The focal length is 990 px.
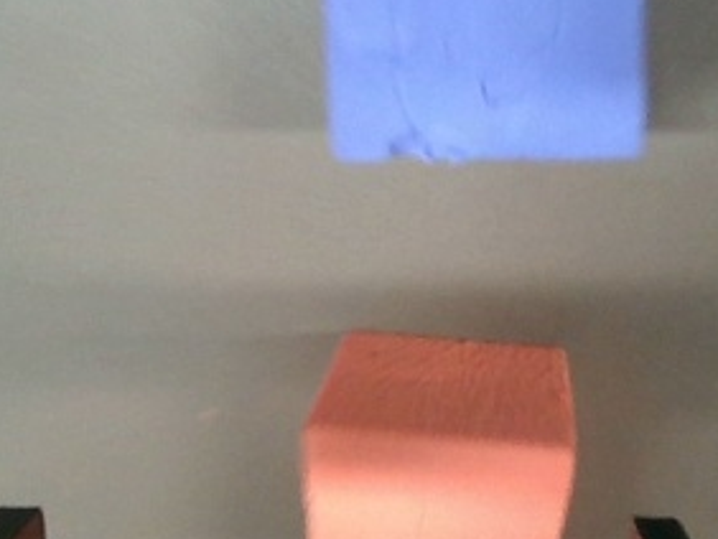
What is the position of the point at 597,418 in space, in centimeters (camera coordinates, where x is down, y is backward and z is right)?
(4.0, -26.9, 6.5)

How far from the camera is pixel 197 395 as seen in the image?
28.5 centimetres

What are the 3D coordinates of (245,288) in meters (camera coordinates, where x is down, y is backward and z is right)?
(0.005, -0.272, -0.031)

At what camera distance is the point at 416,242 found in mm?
261

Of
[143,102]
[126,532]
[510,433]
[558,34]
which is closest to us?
[558,34]

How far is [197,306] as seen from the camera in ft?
0.91

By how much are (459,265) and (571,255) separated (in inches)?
1.15

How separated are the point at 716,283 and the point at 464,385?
0.07 m

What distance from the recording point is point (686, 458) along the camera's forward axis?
0.880ft

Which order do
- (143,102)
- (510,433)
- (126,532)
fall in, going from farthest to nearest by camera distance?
(126,532) > (143,102) > (510,433)

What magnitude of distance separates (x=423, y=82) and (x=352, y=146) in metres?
0.02

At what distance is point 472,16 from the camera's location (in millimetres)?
181

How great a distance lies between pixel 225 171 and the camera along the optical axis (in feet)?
0.86

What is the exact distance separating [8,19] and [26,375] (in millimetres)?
102

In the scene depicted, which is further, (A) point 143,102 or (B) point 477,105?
(A) point 143,102

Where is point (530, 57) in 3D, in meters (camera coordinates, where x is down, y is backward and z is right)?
(-0.040, -0.182, 0.032)

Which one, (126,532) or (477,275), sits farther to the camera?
(126,532)

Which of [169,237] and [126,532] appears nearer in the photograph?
[169,237]

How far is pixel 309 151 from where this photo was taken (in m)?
0.26

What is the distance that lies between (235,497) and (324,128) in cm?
11.3

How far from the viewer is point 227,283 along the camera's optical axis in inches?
10.73

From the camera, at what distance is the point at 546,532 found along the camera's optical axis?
0.691 ft
